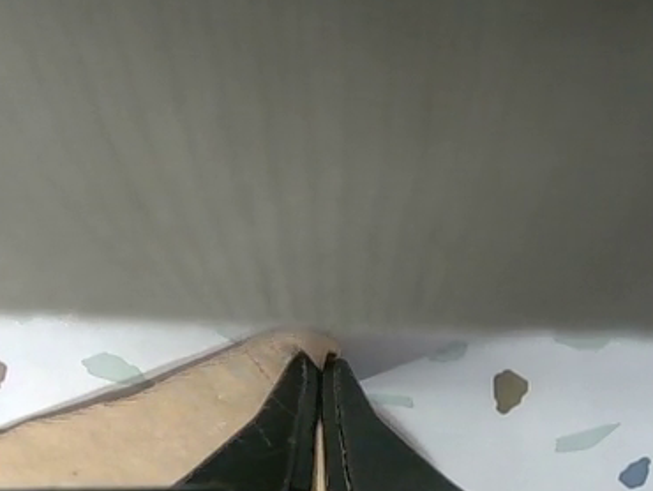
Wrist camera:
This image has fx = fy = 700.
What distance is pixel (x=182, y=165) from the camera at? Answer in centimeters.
12.6 centimeters.
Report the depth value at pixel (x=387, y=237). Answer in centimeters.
13.0 centimeters.
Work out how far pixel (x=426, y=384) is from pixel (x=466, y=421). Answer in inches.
0.6 inches.
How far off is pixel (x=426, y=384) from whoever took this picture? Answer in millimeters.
150 millimeters.
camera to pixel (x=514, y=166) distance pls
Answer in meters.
0.120 meters.
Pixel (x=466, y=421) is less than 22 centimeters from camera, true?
Yes.
